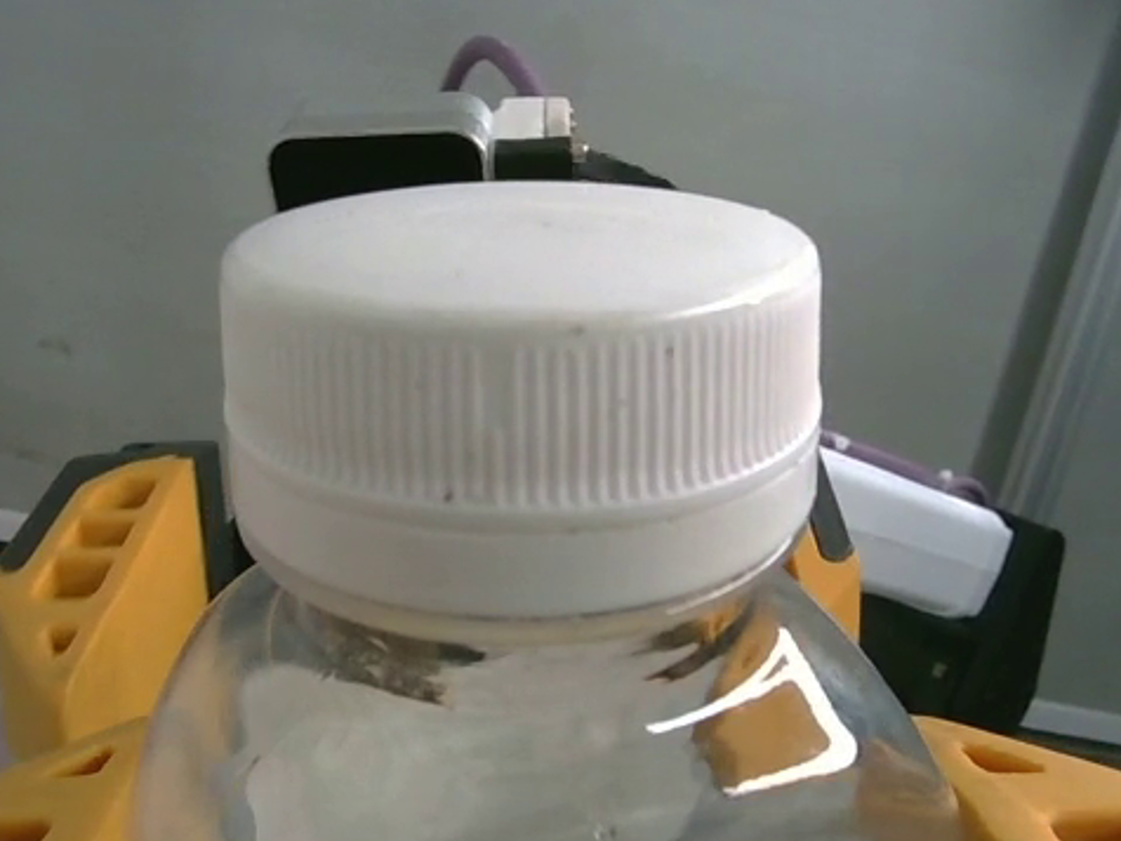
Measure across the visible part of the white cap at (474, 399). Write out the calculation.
Real span ≈ 4.6 cm
Edge pixels: (227, 399), (818, 399)
Apparent span = 818 - 227 = 591 px
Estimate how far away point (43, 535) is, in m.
0.163
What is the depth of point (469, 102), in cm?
18.4
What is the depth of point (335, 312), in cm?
6.3
